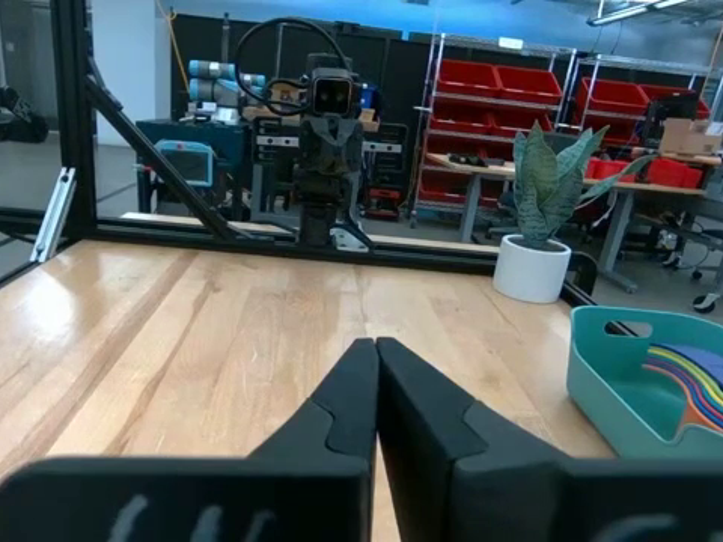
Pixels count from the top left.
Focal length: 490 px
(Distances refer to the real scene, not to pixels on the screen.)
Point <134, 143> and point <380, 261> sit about 39.7 centimetres from each other.
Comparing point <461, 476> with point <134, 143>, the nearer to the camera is point <461, 476>.
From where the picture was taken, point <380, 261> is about 74.8 centimetres away.
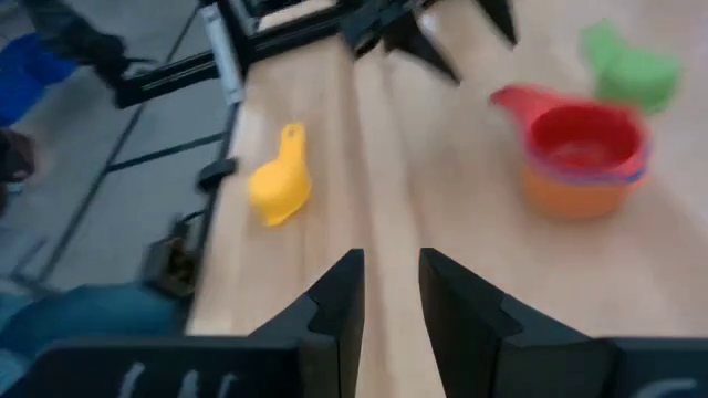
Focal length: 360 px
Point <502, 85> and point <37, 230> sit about 254.3 centimetres from each other.
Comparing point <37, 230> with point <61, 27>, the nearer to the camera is point <61, 27>.
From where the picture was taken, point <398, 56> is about 49.5 centimetres away.
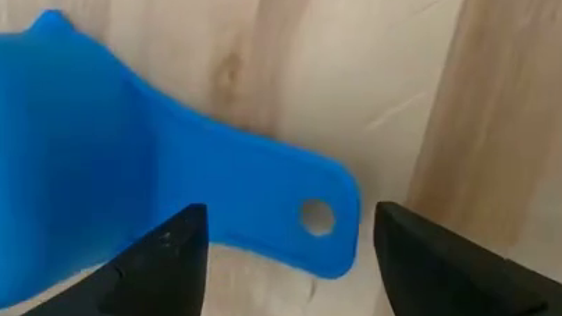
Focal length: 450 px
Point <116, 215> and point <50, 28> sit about 6.1 centimetres from each other.
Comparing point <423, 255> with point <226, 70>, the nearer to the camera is point <423, 255>.
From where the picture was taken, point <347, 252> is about 11.8 centimetres away.
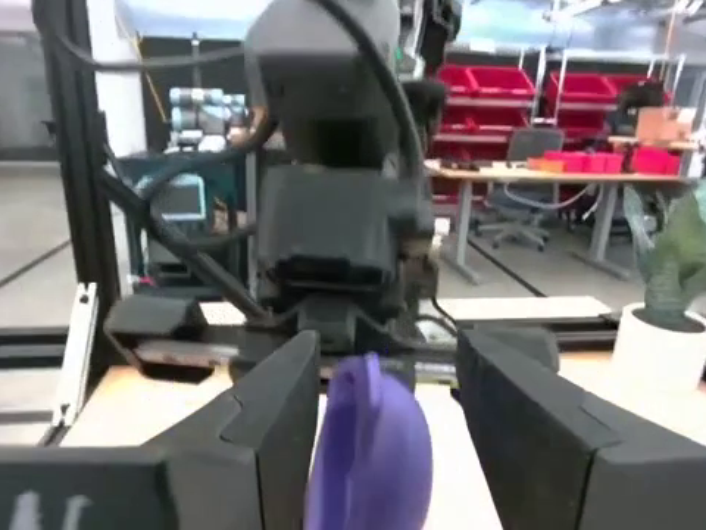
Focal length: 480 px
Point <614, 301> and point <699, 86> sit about 310.1 centimetres from each other.
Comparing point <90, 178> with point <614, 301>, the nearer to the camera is point <90, 178>.
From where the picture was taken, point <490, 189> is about 375.8 centimetres away.
